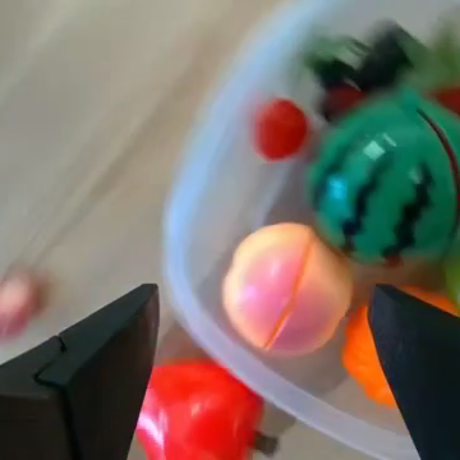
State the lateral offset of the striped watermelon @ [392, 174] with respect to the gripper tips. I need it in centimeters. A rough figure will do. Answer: 4 cm right
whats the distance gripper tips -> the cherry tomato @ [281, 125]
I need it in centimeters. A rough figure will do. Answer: 9 cm
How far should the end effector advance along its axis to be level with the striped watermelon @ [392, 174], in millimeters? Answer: 35 mm
